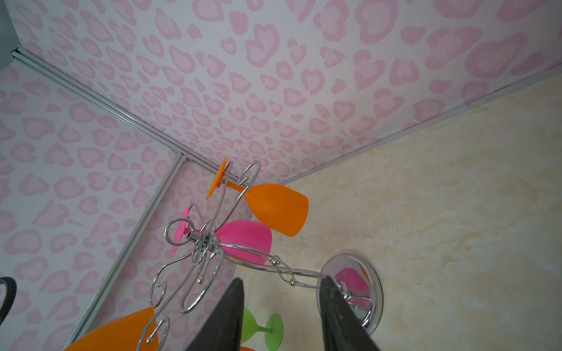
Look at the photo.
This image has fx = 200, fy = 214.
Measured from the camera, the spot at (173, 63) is 55cm away.
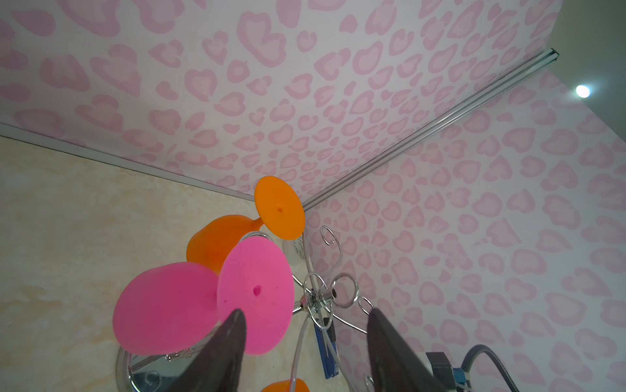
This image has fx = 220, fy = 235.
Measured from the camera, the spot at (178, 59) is 37cm away.
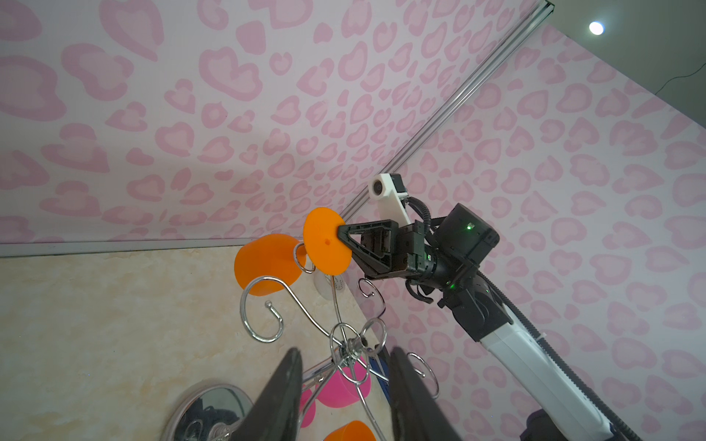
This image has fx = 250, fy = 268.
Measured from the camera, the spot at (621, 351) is 59cm away.
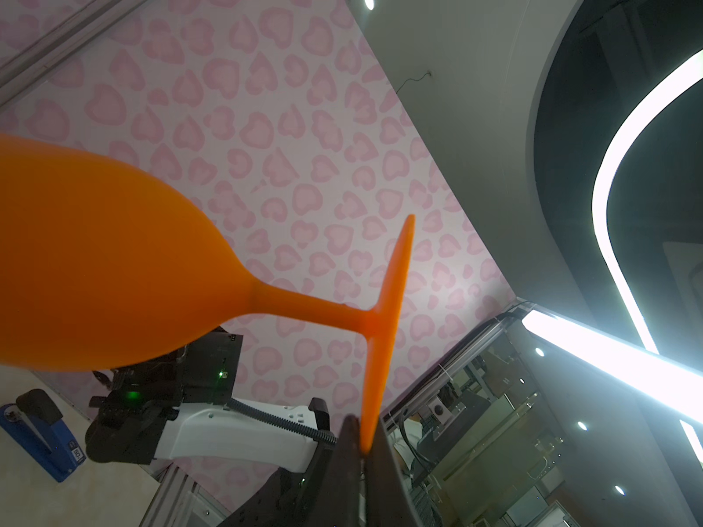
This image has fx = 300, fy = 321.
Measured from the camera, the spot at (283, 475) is 38cm away.
